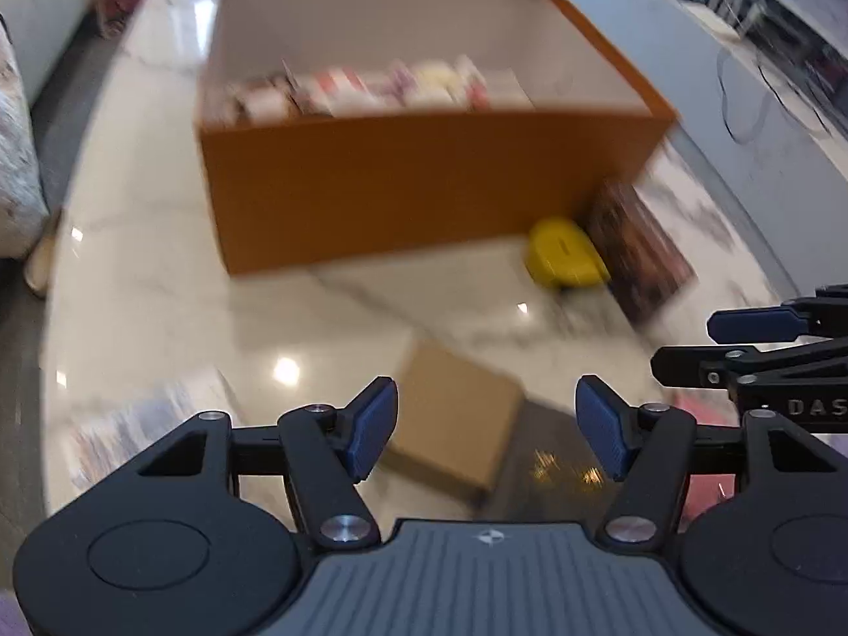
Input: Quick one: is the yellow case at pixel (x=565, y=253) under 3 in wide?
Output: Yes.
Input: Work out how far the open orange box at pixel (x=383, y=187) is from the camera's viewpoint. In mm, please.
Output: Somewhere near 262 mm.
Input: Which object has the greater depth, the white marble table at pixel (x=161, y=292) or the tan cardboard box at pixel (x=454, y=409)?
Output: The white marble table is more distant.
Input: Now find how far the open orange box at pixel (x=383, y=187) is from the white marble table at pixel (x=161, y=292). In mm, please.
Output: Around 158 mm.
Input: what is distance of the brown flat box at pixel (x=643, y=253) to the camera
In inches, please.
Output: 12.4 in, roughly.
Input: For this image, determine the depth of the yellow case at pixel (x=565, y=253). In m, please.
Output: Close to 0.336 m.
